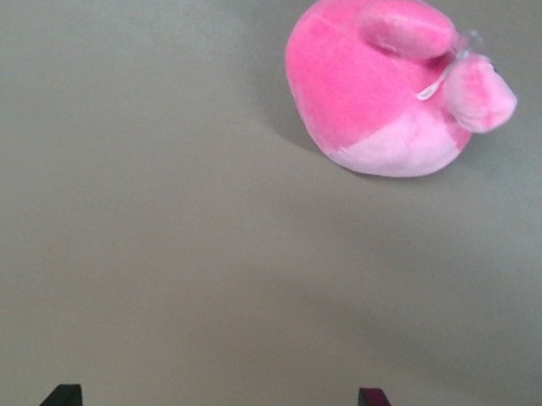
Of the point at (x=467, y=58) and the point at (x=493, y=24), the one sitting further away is the point at (x=493, y=24).
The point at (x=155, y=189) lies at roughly 20 inches from the camera.
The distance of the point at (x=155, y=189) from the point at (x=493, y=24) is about 15 inches.
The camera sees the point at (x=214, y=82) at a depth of 19 inches.
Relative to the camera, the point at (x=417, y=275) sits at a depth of 20 inches.
